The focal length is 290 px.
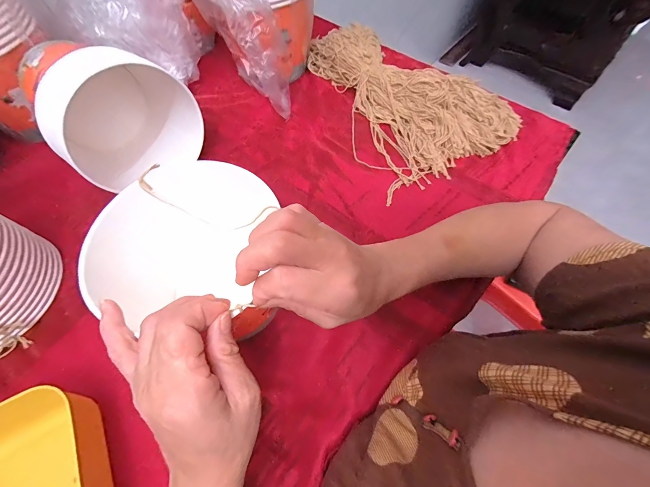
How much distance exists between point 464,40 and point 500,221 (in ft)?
6.14

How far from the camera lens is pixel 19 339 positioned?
340mm

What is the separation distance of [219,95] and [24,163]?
32.8cm

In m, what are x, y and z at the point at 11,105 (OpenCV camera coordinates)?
(-0.460, -0.203, 0.434)

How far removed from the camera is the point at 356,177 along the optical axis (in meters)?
0.45

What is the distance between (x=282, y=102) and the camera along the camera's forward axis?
0.50 metres

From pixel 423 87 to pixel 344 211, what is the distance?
0.25m

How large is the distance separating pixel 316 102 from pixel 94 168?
0.37 meters

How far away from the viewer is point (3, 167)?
473 mm

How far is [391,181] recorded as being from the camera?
0.44m

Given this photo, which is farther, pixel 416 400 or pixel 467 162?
pixel 467 162

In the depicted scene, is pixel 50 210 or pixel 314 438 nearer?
pixel 314 438

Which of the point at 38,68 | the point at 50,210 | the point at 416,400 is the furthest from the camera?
the point at 50,210

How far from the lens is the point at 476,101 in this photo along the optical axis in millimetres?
474

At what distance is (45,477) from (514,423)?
0.40m

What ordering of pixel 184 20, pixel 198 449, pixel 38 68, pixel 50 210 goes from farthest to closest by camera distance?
pixel 184 20 > pixel 50 210 > pixel 38 68 > pixel 198 449

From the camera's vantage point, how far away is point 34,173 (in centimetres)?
45.4

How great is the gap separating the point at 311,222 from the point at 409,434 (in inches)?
7.21

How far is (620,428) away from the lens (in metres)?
0.15

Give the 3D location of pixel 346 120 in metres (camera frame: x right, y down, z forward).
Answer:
(0.038, -0.213, 0.509)

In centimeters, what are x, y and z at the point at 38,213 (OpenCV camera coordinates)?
(-40.9, -4.2, 42.1)

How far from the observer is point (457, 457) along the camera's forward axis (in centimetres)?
18.9

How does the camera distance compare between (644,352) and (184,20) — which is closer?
(644,352)
